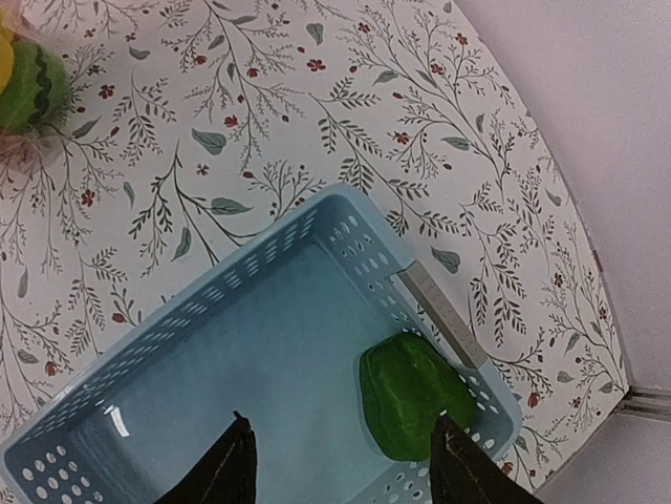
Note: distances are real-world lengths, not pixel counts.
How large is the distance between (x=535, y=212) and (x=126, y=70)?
0.432 meters

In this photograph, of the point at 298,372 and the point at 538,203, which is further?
the point at 538,203

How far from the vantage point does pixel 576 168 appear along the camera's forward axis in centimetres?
35.3

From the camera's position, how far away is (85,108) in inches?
9.94

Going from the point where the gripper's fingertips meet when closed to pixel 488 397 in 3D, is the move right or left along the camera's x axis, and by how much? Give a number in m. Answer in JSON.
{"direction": "right", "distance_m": 0.100}

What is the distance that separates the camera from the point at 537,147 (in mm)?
355

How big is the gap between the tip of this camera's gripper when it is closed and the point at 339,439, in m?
0.184

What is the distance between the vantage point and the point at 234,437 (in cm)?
8.0

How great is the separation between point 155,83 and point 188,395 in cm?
26.6

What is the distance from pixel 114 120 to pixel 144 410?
0.791 feet

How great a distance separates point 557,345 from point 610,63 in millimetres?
298

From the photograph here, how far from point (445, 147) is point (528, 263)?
5.58 inches

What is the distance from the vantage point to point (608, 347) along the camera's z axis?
1.098 feet

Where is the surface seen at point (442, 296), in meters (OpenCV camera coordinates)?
(0.063, 0.028, 0.204)

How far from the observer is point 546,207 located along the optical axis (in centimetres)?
34.2

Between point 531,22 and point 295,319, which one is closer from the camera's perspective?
point 295,319

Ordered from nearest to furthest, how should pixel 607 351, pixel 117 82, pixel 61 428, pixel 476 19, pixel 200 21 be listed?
pixel 61 428 → pixel 117 82 → pixel 200 21 → pixel 607 351 → pixel 476 19

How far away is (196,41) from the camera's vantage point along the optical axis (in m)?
0.287

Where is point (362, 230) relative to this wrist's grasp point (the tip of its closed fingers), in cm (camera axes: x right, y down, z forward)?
(1.4, -6.4, 12.0)

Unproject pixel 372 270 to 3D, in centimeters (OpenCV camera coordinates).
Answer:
(2.4, 1.4, 23.6)

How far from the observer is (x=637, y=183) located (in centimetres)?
28.2

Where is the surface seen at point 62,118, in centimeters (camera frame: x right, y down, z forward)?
(-25.3, -12.0, 24.6)

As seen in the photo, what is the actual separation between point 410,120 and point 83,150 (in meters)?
0.300

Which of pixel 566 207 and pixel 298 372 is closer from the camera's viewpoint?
pixel 298 372

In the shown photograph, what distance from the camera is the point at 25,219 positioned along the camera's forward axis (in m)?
0.225

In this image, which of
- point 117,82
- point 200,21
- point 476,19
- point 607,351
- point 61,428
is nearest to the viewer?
point 61,428

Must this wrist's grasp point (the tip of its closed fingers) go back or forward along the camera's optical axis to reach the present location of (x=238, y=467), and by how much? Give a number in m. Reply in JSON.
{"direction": "back", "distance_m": 0.018}
